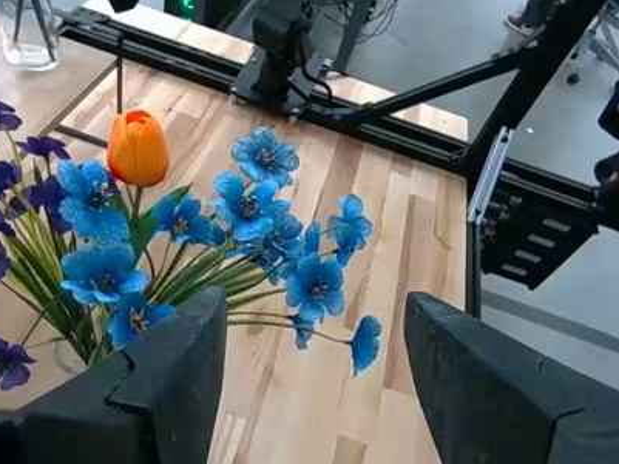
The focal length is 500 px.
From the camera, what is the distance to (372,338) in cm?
29.0

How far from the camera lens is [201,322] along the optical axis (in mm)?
87

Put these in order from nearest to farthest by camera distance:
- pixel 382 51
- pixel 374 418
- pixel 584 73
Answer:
pixel 374 418
pixel 382 51
pixel 584 73

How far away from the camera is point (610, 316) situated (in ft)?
6.618

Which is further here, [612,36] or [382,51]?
[612,36]

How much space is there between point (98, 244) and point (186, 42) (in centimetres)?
79.1

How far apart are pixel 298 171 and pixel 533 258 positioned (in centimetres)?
47.9

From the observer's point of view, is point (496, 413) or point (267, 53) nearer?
point (496, 413)

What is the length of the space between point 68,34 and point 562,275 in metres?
2.001

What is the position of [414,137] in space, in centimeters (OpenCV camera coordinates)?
(17.9, -16.3, 87.5)

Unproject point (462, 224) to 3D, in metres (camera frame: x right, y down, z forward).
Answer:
(0.232, -0.012, 0.781)

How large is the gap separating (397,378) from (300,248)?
0.378 meters

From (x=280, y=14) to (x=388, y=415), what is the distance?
1.848 feet

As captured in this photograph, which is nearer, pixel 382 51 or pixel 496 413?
pixel 496 413

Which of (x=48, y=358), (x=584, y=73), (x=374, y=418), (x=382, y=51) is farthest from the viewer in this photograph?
(x=584, y=73)

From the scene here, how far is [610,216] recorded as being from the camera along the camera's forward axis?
0.853 metres

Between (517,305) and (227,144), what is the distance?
60.46 inches

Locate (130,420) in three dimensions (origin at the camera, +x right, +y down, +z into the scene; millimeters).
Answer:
(-21, 22, 58)

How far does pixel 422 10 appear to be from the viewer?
3281 mm

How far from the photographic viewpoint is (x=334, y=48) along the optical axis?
2.429 meters

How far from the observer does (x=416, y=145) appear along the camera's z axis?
858mm

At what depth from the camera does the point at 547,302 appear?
77.94 inches

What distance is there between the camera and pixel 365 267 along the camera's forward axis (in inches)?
26.49
